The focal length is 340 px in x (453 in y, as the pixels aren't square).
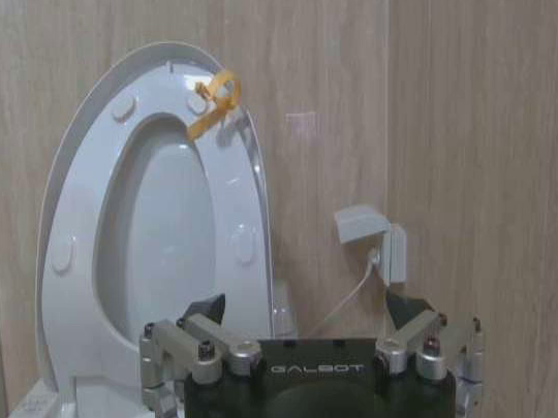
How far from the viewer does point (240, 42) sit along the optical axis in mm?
864

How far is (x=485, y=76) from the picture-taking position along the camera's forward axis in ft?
1.477

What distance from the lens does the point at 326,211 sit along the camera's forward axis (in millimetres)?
915

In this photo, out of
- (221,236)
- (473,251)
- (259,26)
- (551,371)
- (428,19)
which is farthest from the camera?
(259,26)

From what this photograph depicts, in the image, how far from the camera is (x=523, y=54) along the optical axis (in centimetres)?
37.7

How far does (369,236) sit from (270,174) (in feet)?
0.941

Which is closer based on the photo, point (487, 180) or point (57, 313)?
point (487, 180)

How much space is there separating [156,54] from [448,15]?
0.526 metres

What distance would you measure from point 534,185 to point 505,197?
0.050m

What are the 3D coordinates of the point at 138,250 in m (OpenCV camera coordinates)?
(-0.256, 0.056, 0.621)

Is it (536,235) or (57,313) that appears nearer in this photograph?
(536,235)

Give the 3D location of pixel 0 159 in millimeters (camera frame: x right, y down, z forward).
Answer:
(-736, -99, 908)

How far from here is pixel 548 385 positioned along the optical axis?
34.2 centimetres

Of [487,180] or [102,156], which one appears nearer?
[487,180]

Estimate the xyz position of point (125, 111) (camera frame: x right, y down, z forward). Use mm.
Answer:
(-271, -129, 598)

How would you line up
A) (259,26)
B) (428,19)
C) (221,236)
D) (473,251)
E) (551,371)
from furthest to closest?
(259,26)
(428,19)
(221,236)
(473,251)
(551,371)

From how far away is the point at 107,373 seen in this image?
581mm

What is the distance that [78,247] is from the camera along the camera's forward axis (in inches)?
22.59

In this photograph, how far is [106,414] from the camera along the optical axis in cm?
60.4

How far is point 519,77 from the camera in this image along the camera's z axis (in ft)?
1.255

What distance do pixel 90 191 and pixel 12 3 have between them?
56.8cm

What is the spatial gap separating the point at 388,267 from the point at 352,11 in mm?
497

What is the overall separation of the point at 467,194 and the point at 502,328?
154 mm
